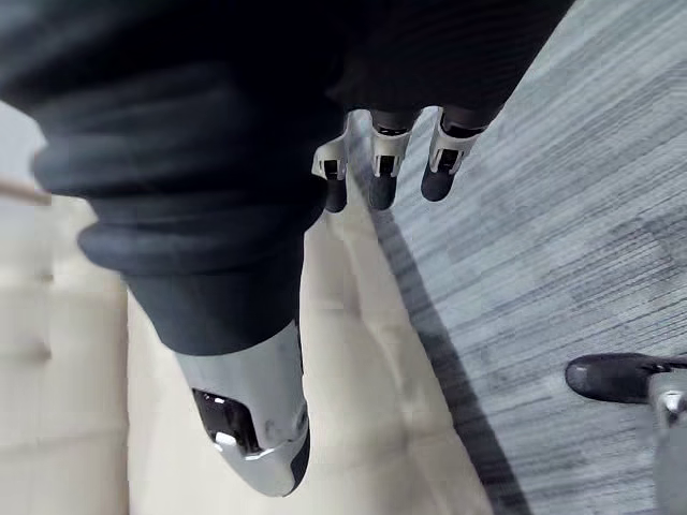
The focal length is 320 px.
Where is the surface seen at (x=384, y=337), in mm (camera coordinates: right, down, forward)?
(97, 132, 631)

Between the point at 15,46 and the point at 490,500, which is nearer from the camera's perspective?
the point at 15,46

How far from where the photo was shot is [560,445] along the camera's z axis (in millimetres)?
498

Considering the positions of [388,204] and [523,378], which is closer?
[388,204]

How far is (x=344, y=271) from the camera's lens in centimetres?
69.5

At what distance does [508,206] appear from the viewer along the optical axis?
24.72 inches

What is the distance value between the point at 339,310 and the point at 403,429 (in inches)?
8.45

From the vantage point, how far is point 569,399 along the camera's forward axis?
1.662ft

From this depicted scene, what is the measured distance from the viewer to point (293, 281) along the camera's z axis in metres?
0.066

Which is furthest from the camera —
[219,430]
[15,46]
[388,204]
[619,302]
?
[619,302]

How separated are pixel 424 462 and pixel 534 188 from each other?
51.8 cm

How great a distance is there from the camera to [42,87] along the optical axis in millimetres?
41

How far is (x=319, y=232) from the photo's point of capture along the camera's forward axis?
0.722 meters

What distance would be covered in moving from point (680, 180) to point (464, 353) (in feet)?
1.380

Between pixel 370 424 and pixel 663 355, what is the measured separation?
0.422m

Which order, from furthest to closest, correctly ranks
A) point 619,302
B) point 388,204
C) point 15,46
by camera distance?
1. point 619,302
2. point 388,204
3. point 15,46

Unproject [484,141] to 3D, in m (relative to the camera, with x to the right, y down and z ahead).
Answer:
(0.313, -0.269, 0.680)

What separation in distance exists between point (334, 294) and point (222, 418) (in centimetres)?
53.5

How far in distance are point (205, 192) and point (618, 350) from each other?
0.635 m

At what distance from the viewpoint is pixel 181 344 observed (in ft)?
0.198

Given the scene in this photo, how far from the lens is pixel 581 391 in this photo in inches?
19.42

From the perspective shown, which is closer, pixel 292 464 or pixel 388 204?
pixel 292 464

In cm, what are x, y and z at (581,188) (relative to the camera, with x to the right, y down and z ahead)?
(42.5, -14.1, 56.0)
